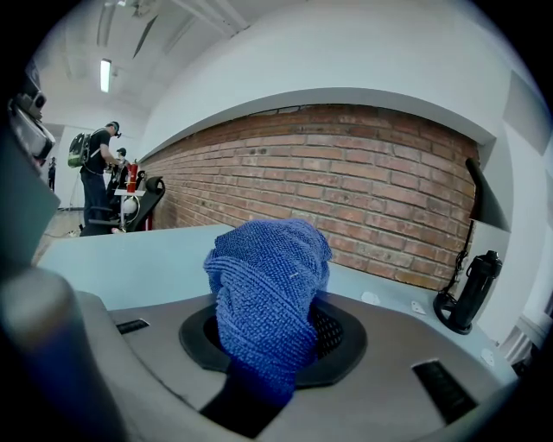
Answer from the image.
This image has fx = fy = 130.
| measured depth of the spot at column 388, row 236 | 39.5 centimetres |
| the spot at column 371, row 180 depth value | 41.5 centimetres |
| the spot at column 347, row 281 range from camera | 36.0 centimetres |
| depth order the spot at column 304, row 110 vs the spot at column 378, row 251 - farther | the spot at column 304, row 110 |
| the spot at column 382, row 152 depth value | 38.6 centimetres |
| true distance the spot at column 347, row 281 to the spot at column 330, row 205 | 28.7 centimetres |
| the spot at column 330, row 205 distance from lens | 49.3 centimetres |
